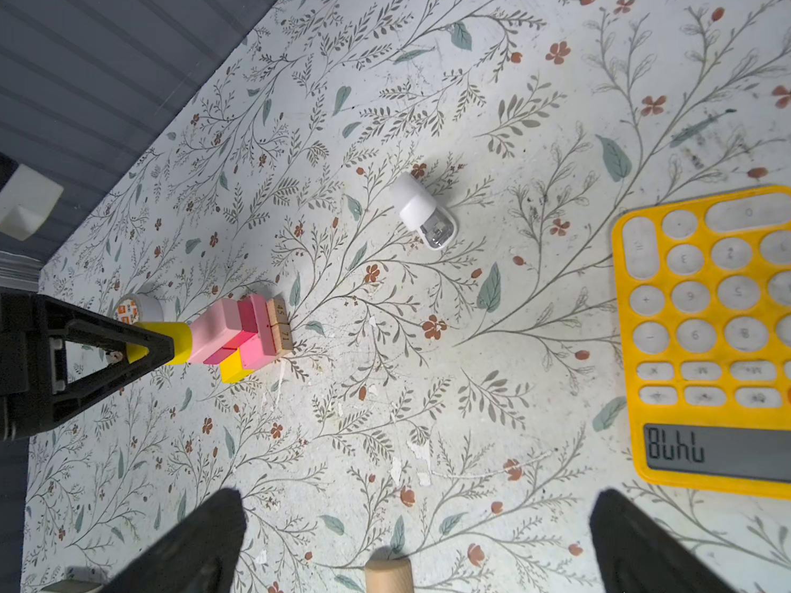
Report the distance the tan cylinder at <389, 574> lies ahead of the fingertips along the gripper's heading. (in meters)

Around 0.077 meters forward.

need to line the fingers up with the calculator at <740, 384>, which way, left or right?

Right, I think.

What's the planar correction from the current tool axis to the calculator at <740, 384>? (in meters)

The sideways and vertical offset from the gripper's axis to the calculator at <740, 384> is 0.156 meters to the right and 0.021 meters down.

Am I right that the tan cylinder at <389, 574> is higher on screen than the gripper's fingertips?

No.

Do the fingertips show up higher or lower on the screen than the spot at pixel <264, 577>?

The fingertips are higher in the image.

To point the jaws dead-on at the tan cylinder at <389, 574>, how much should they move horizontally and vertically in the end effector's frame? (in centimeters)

The sideways and vertical offset from the gripper's axis to the tan cylinder at <389, 574> is 1.8 centimeters to the left and 17.3 centimeters down.

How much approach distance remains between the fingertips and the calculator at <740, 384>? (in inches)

It's 2.9 inches.

